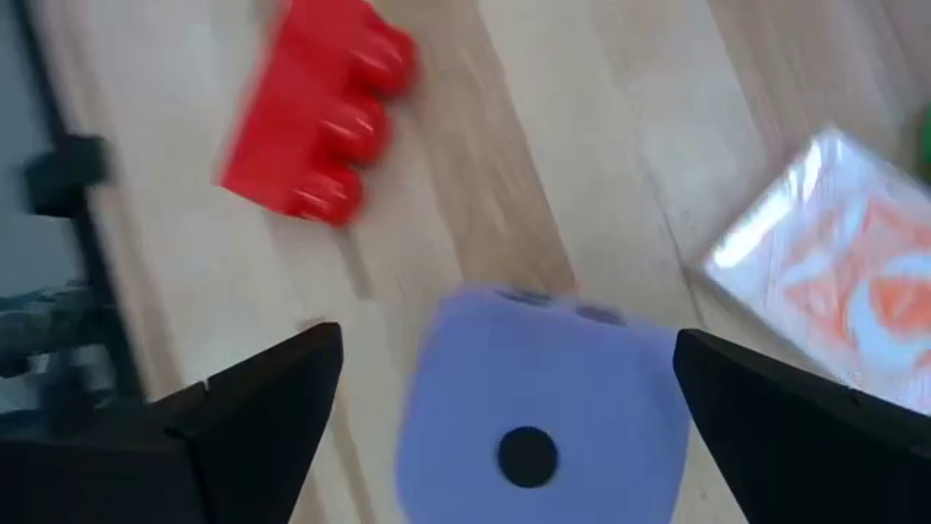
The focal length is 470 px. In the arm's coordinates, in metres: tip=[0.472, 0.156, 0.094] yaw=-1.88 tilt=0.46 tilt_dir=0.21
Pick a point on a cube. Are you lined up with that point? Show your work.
Cube: at (538, 408)
Spot straight below the gripper: (524, 333)
Gap right in the picture: about 0.004 m
Gap up in the picture: about -0.021 m
Picture right, in the arm's axes = (cos(yaw), sin(yaw)) = (cos(-1.88), sin(-1.88)) = (-0.304, -0.953)
Picture up, in the arm's axes = (-sin(yaw), cos(yaw)) = (0.953, -0.304)
Move = gap right * picture right + gap up * picture up = 0.004 * (-0.304, -0.953) + (-0.021) * (0.953, -0.304) = (-0.021, 0.003) m
Target = tip + move = (0.472, 0.156) + (-0.021, 0.003) = (0.451, 0.159) m
Length of the move = sqrt((-0.021)^2 + 0.003^2) = 0.021 m
Lined up (within 0.02 m)? 0.021 >= 0.02, so no
